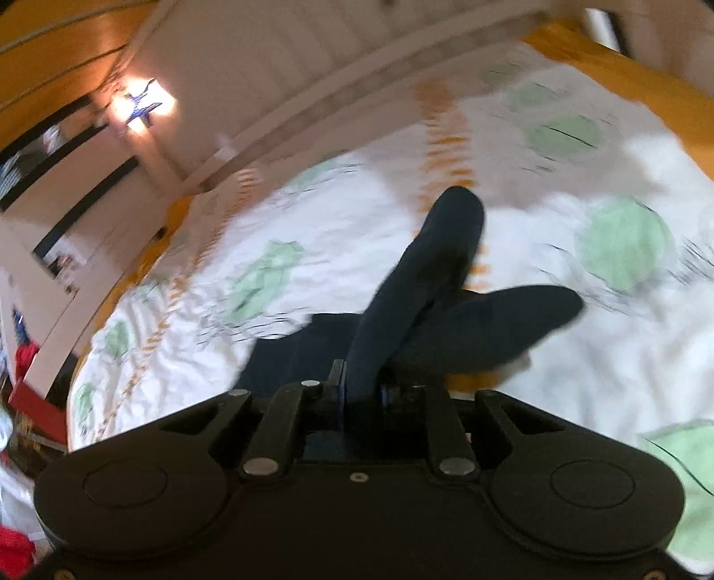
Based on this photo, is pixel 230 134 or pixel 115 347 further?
pixel 230 134

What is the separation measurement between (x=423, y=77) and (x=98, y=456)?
120.1 centimetres

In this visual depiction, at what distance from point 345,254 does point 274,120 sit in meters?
0.944

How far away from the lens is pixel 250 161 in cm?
133.4

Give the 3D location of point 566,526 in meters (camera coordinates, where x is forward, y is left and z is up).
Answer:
(0.035, -0.032, -0.037)

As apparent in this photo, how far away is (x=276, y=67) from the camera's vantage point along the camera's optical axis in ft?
3.367

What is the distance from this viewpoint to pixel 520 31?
2.444ft

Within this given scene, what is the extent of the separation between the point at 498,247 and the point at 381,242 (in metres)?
0.197

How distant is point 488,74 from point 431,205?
2.000 feet

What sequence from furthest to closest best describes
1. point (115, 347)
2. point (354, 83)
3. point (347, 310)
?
point (354, 83) > point (115, 347) > point (347, 310)

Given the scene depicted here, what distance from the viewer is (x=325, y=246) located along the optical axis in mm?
609

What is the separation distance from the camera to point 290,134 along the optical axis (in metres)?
1.224

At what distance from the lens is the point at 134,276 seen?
1117 millimetres

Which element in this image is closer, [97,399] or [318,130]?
[97,399]

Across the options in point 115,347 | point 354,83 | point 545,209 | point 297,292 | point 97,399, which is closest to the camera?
point 545,209

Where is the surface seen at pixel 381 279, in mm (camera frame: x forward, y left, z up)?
(444, -26, 17)

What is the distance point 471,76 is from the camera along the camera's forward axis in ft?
2.632

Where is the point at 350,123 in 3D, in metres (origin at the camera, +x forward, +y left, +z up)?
(1.031, 0.039, 0.576)

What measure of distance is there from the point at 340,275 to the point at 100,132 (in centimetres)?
151.7

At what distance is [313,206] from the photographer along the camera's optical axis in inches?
29.84

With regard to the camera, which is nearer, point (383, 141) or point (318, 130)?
point (383, 141)

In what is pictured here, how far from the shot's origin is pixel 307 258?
613mm

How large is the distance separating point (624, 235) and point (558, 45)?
0.748 meters
